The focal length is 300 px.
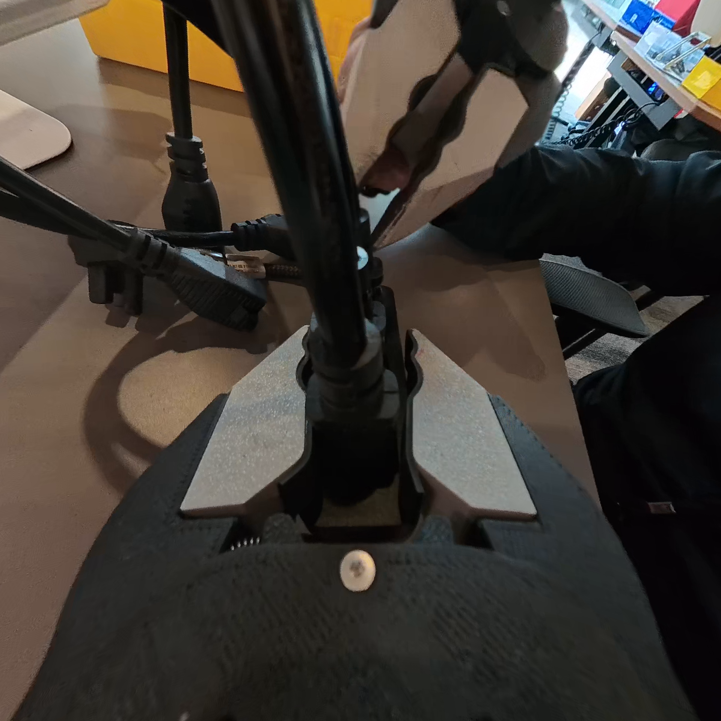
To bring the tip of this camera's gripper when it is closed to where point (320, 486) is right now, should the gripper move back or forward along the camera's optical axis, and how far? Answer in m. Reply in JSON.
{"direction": "back", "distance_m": 0.058}

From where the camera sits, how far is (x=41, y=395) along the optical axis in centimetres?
13.9

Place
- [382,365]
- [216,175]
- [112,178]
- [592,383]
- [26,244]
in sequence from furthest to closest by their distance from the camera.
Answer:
[592,383] → [216,175] → [112,178] → [26,244] → [382,365]

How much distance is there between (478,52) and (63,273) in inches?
9.35

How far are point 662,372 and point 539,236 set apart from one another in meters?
0.171

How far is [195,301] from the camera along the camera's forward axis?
15.6cm

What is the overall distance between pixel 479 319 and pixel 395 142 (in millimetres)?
144

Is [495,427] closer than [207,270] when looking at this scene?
Yes

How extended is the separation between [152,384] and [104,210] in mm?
132

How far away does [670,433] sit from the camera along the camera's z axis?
0.832ft

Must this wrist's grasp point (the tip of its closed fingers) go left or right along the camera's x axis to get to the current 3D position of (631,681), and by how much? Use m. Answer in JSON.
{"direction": "right", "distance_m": 0.036}

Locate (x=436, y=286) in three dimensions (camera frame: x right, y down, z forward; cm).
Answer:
(6.3, -6.2, 25.2)

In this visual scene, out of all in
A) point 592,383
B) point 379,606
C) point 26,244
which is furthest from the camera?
point 592,383

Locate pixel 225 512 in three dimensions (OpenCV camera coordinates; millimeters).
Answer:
(-28, 31, 62)

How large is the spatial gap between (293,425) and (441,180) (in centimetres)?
10.1

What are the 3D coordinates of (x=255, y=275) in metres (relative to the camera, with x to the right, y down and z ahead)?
(-0.067, -0.054, 0.192)

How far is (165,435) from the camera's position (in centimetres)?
14.5

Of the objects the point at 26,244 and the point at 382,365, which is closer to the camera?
the point at 382,365

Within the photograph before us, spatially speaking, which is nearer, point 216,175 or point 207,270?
point 207,270

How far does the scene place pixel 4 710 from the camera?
0.096 m

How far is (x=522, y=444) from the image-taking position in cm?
7.7

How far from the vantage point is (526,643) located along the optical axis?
4.3 centimetres

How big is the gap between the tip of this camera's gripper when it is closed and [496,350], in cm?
13.6

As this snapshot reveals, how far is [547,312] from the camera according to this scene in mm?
278

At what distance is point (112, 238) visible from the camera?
0.124m

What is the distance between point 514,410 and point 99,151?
35.1 cm

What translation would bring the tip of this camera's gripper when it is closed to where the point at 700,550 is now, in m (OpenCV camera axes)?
(0.244, 0.151, 0.064)
